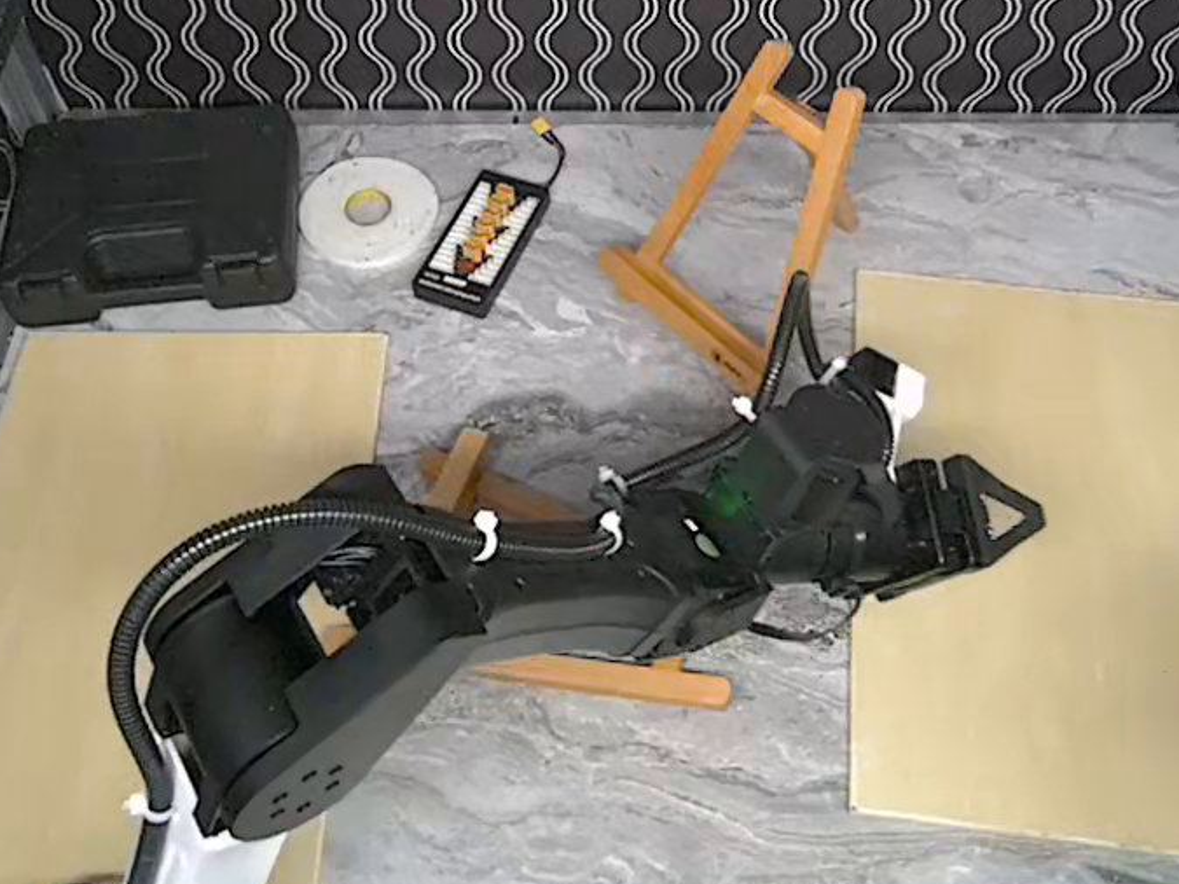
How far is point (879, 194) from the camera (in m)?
1.19
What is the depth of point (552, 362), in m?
1.06
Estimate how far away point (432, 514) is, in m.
0.55
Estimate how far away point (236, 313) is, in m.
1.09
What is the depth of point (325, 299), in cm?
110.4
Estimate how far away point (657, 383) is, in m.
1.06
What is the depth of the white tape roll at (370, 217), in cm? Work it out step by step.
Actual size ≈ 12.5 cm
Opposite edges: (299, 217), (441, 217)
Size in pixels = 441 − 299 = 142 px
Focal length ≈ 1300 px
Depth = focal length × actual size / size in pixels = 1300 × 12.5 / 142 = 114.4 cm
